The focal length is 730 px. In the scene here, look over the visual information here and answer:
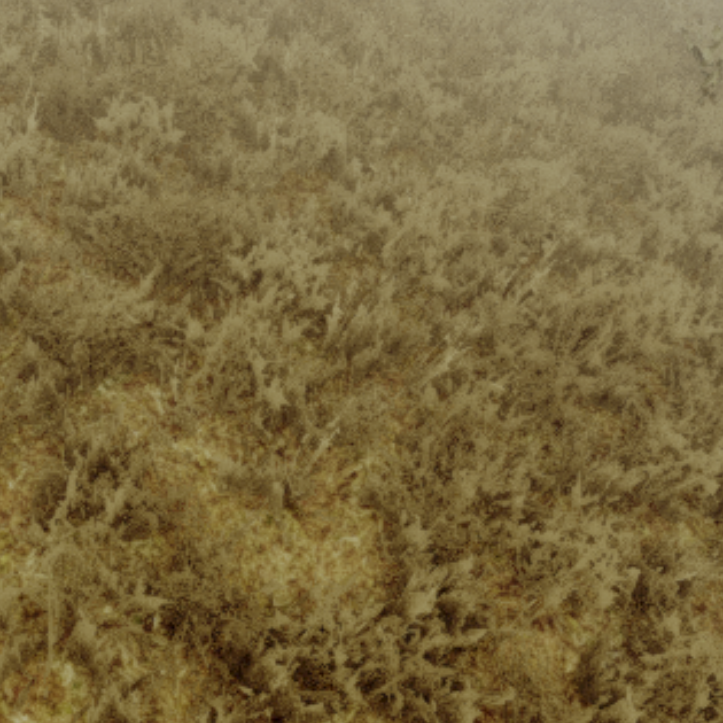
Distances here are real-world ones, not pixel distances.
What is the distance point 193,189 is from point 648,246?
3.30m

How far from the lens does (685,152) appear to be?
6.48 m

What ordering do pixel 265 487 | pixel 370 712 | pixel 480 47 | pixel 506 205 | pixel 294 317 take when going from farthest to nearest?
pixel 480 47 → pixel 506 205 → pixel 294 317 → pixel 265 487 → pixel 370 712

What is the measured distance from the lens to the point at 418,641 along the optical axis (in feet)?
10.5

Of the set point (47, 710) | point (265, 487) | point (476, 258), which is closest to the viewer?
point (47, 710)

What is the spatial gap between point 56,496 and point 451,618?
5.75ft

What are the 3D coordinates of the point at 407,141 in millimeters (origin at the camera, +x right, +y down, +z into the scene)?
(351, -1732, 5554)

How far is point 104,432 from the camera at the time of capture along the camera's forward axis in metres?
3.06

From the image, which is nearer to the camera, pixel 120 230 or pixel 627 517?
pixel 120 230

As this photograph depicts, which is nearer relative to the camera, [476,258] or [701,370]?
[701,370]

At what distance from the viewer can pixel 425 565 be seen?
334 cm

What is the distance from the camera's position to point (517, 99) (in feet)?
20.3

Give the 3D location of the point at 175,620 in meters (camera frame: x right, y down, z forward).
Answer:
(-0.76, 1.02, 3.07)

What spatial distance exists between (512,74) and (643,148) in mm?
1206

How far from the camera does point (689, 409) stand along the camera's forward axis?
423cm

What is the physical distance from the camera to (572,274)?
17.6 ft

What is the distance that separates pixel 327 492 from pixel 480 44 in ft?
15.2

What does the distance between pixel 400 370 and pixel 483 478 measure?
3.22 feet

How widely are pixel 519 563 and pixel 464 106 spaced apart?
3958mm

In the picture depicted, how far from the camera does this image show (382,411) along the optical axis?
4029 mm

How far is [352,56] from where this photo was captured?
5.76 m

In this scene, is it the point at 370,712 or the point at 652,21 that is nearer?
the point at 370,712

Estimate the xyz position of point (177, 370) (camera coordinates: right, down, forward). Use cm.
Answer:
(-92, 3, 366)
